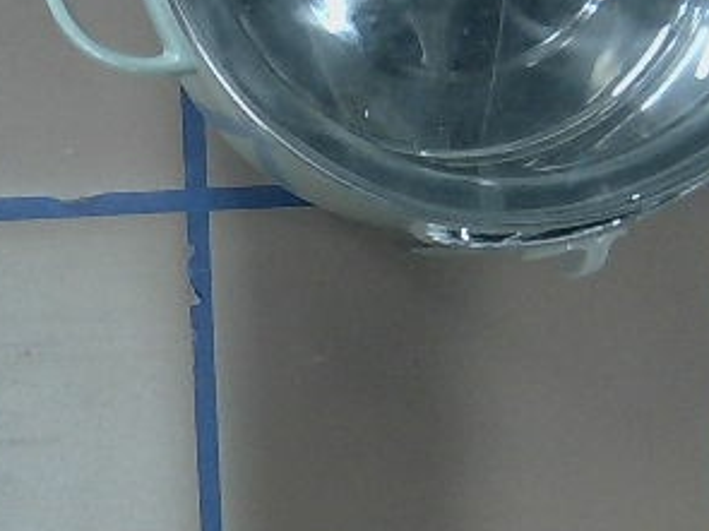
> distance from camera to point (78,414)?
A: 0.49m
B: 0.83m
A
> how far apart point (22,20) and point (635,392)
A: 0.45m
B: 0.31m
C: 0.16m
D: 0.22m
B
> Checking: how far is point (68,251) from my camera right now?
A: 1.78m
B: 0.48m
C: 0.74m
D: 1.15m
B
> Distance of point (186,275) from the lens?
A: 0.49m
B: 0.30m
A
> What's the distance to point (181,183) from the camera position?
A: 0.26m
B: 0.48m
B
> What depth would a depth sensor at the camera report for point (635,392)?
A: 0.11m
B: 0.24m
C: 0.52m
D: 1.11m
C
> distance camera point (22,20)
A: 0.21m
B: 0.47m
B
> Guess how far point (705,236) is from the lens.
A: 1.14m
B: 0.52m
B
